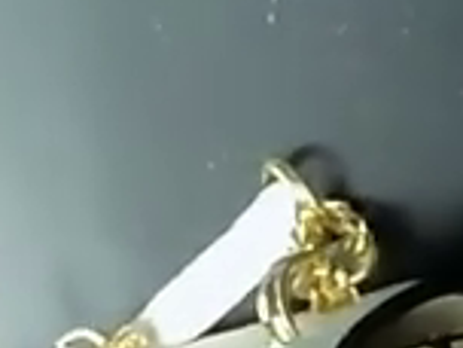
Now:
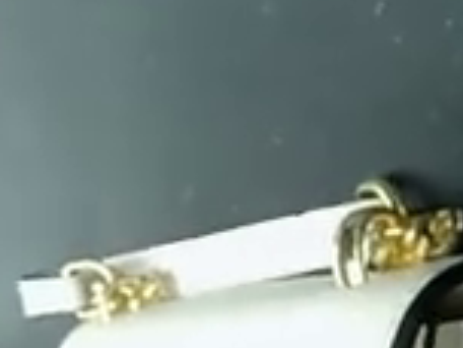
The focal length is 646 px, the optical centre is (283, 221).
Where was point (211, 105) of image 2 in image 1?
[144, 139]
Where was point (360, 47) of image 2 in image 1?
[263, 60]
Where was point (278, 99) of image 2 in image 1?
[201, 125]
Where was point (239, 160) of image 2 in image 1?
[182, 192]
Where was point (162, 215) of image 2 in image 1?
[130, 253]
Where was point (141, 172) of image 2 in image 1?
[101, 213]
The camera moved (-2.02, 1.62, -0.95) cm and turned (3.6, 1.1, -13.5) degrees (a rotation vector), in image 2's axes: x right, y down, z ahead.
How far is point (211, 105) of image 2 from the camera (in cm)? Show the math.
In image 1: (144, 139)
Lens distortion: small
Without the rotation = (144, 139) rotated by (-3.6, -1.1, 13.5) degrees = (150, 148)
Disparity in x = 150 - 211 = -61 px
Pixels from centre = 150 - 283 = -133 px
Depth = (focal length × move right - pixels from centre × move ahead) / disparity = (646 × (-2.02) - (-133) × (-0.95)) / (-61) = (-1304.92 - 126.35) / (-61) = -1431.27 / (-61) = 23.5 cm
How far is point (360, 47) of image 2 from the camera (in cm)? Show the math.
In image 1: (263, 60)
Lens distortion: too large to triangulate
Estimated depth ≈ 16.6 cm
